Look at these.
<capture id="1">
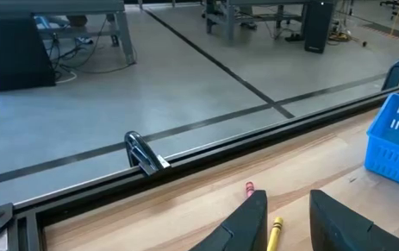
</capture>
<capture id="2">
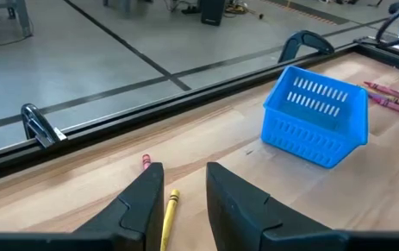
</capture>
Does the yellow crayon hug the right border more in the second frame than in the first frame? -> no
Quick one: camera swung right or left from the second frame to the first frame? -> left
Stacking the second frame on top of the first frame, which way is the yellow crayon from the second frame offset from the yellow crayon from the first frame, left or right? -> left
